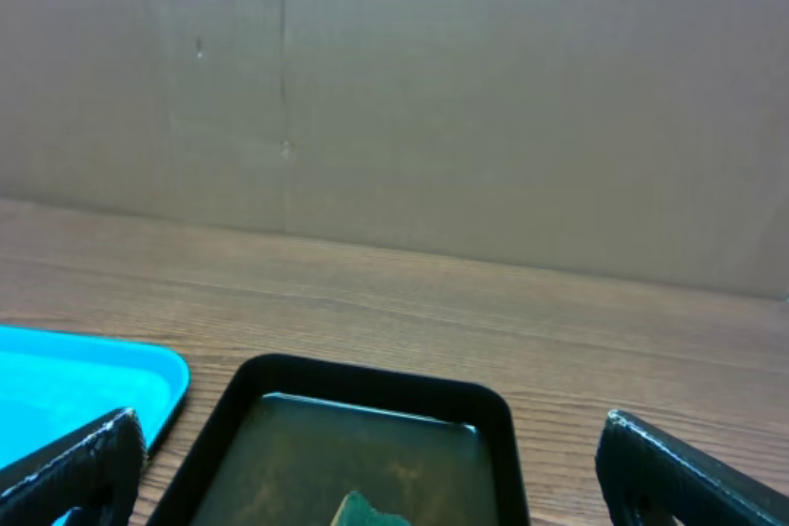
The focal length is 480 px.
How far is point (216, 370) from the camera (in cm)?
38.8
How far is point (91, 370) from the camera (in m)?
0.372
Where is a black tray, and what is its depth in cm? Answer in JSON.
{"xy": [322, 430], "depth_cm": 33.3}
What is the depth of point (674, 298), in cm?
57.7
